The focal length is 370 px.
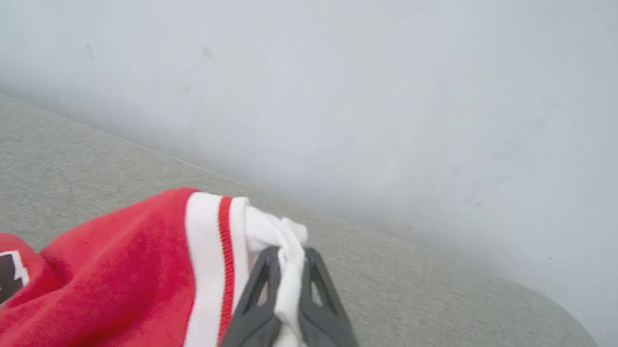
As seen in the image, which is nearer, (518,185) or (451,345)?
(451,345)

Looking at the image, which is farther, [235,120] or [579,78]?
[235,120]

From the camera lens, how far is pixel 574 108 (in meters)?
0.322

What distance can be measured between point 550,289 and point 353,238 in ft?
1.082

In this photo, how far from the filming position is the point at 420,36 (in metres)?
0.311

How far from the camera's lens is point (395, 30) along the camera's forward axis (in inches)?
12.33

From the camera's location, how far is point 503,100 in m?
0.332

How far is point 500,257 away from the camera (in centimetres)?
46.0

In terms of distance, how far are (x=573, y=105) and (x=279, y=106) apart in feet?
0.846

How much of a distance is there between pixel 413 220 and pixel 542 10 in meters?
0.246

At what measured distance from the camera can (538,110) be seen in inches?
13.01

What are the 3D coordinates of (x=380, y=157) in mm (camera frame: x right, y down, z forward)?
(74, -16, 400)

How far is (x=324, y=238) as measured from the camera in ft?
0.992

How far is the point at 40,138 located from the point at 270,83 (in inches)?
8.01

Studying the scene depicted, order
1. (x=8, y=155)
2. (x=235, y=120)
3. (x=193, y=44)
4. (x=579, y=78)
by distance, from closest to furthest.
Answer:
(x=8, y=155), (x=579, y=78), (x=193, y=44), (x=235, y=120)

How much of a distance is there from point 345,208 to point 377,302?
0.197 m

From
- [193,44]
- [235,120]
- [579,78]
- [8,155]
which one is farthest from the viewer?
[235,120]

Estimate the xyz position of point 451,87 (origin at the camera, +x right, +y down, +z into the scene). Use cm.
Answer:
(12.1, -7.3, 33.4)

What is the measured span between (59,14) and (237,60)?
0.607 feet

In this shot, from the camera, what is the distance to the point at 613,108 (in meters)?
0.316

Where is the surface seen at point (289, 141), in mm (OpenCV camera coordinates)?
(-23, -34, 411)

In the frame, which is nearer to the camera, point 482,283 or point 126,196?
point 126,196

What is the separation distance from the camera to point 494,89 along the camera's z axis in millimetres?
327
